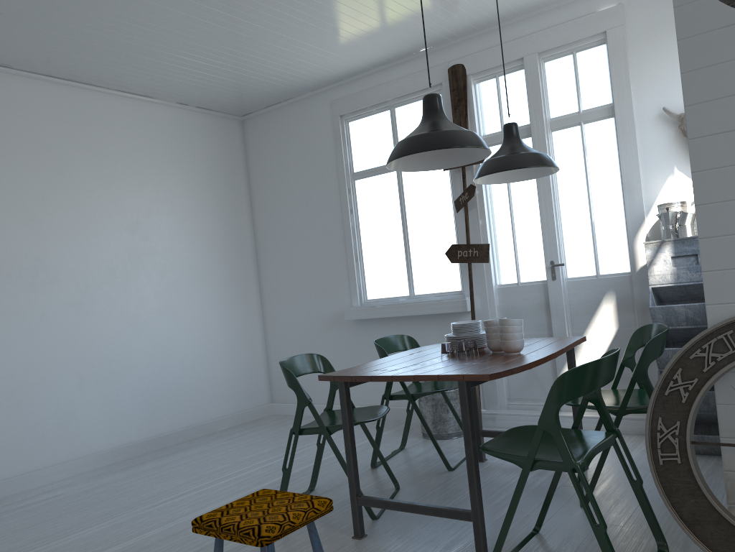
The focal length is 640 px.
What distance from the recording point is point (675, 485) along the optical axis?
9.18 ft

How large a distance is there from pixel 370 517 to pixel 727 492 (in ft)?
6.36

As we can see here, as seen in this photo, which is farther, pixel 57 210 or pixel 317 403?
pixel 317 403

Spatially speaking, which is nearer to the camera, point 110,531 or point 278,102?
point 110,531

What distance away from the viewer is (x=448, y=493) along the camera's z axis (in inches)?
165

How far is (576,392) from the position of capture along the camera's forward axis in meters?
2.67

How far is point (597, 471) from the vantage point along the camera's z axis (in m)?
3.65

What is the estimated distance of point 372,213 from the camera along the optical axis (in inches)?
269

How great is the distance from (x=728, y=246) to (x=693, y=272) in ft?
5.78

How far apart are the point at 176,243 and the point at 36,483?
2.70m

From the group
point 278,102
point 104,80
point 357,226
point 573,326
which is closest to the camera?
point 573,326

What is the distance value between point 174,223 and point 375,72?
269 cm

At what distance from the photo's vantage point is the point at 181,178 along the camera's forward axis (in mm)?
7044

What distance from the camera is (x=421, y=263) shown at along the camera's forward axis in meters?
6.51

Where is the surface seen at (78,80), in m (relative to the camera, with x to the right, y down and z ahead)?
(-2.76, -1.98, 6.09)

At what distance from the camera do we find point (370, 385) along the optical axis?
6.92m

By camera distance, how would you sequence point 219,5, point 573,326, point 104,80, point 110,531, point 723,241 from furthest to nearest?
point 104,80, point 573,326, point 219,5, point 110,531, point 723,241

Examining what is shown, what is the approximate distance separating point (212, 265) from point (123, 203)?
125 cm

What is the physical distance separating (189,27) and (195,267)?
272 cm

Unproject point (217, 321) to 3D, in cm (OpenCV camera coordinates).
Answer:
(-171, 39, 728)

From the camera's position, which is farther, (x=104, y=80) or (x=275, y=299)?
(x=275, y=299)

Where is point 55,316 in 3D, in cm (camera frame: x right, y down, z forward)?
(-284, 26, 579)

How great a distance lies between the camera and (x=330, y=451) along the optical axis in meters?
5.64
